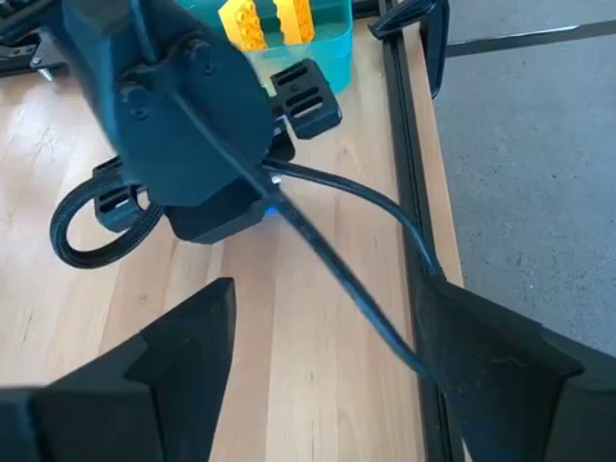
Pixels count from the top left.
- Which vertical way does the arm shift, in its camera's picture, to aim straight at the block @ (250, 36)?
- up
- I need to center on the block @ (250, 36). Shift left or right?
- left
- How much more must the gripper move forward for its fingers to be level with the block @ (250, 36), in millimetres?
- ~336mm
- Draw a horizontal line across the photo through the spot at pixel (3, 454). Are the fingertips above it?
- yes
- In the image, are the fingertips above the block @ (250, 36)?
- no
